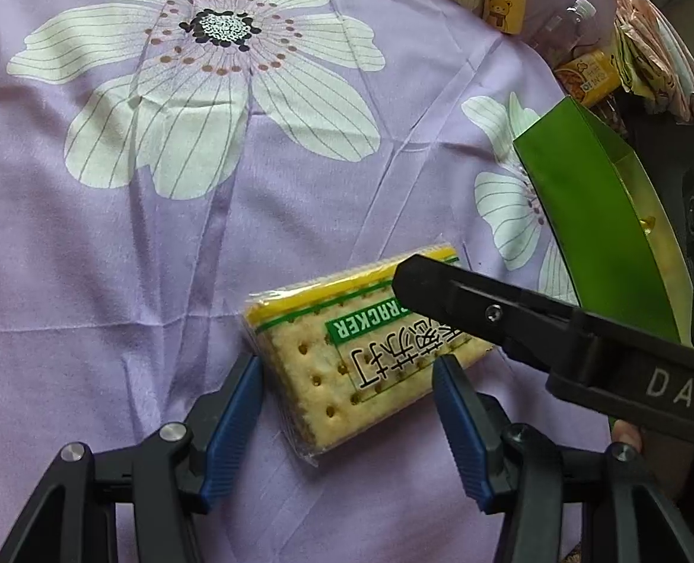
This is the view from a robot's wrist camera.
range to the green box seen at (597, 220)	22.5 cm
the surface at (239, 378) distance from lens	10.1 cm
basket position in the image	not in frame
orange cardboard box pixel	not visible
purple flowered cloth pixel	(57, 268)
